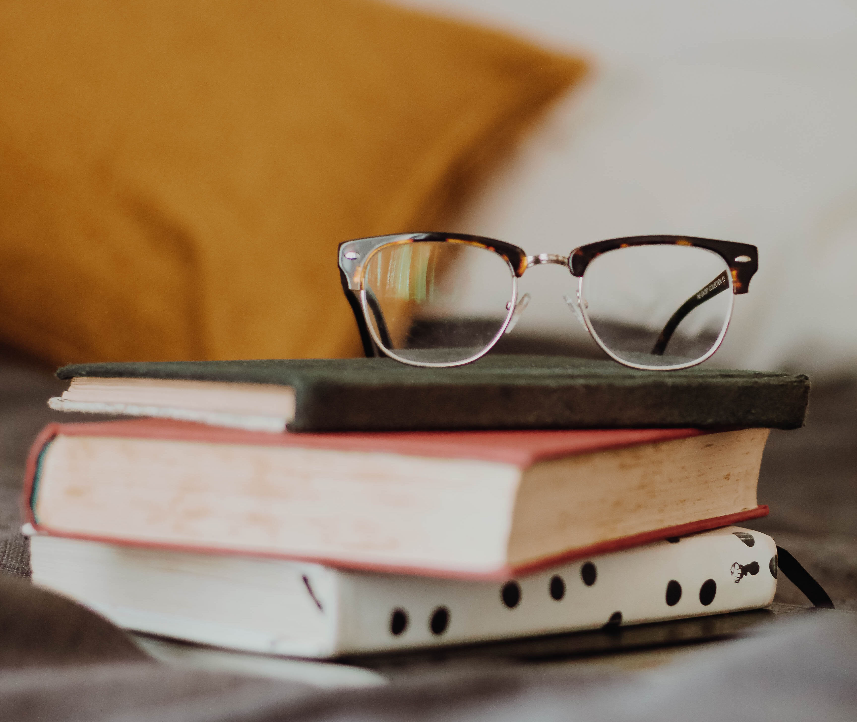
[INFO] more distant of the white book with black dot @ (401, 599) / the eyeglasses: The eyeglasses.
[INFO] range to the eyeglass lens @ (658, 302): 46.3 centimeters.
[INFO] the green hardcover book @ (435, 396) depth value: 30.7 centimeters.
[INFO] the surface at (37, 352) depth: 58.8 centimeters.
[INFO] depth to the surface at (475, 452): 28.5 centimeters.
